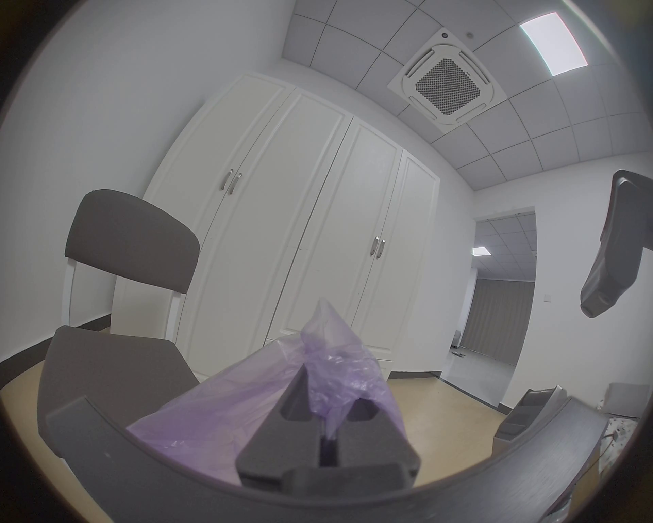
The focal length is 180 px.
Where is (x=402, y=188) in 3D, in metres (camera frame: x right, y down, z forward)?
(0.472, -0.457, 1.000)

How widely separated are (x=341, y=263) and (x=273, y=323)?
43.0 centimetres

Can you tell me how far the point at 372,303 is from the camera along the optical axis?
0.926 metres

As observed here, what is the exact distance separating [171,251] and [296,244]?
49.8cm

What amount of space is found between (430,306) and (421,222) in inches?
48.80

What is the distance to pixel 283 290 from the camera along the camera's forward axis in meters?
0.774

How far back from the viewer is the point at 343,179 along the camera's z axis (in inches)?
34.20

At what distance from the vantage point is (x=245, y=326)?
716mm

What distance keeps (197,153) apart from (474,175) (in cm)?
323.8

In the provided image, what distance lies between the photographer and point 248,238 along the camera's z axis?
72.2cm

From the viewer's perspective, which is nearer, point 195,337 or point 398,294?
point 195,337

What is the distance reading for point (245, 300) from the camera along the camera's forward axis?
28.27 inches

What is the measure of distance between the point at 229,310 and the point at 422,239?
1159 millimetres

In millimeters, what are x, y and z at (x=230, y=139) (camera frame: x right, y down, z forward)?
(-466, -594, 678)

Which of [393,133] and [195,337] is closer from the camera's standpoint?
[195,337]

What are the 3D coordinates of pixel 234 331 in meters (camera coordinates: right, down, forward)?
(-0.411, 0.307, 0.699)

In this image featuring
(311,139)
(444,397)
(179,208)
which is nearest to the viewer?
(179,208)

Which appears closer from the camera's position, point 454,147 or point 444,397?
point 444,397

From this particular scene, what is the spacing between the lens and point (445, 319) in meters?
1.935

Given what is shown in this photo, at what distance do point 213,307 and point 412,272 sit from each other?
42.82 inches

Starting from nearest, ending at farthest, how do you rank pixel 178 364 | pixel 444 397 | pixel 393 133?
pixel 178 364
pixel 444 397
pixel 393 133

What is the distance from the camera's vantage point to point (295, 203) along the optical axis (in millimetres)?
789

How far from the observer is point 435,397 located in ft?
4.388
